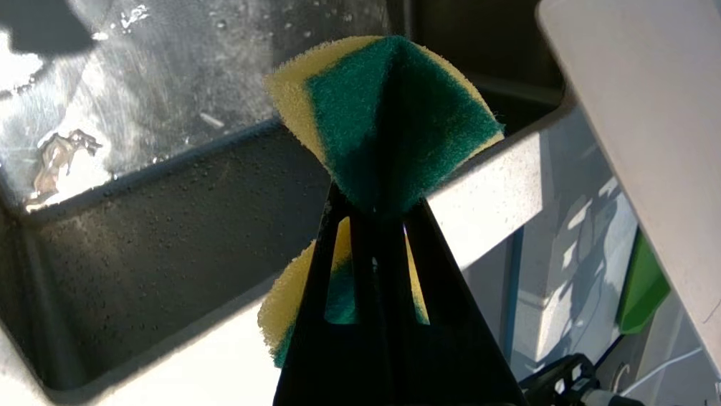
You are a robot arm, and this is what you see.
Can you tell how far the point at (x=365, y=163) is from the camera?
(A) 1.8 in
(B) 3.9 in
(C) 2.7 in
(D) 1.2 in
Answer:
B
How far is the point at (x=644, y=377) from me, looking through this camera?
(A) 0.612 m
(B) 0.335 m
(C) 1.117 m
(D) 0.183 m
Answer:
C
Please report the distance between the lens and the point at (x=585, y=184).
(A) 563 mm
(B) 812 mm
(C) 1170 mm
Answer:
A
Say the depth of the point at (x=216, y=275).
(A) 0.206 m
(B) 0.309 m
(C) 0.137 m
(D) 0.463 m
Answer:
B
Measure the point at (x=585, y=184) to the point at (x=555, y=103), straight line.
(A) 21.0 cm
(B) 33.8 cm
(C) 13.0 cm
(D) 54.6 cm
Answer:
C
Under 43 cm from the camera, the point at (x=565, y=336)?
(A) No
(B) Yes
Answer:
A
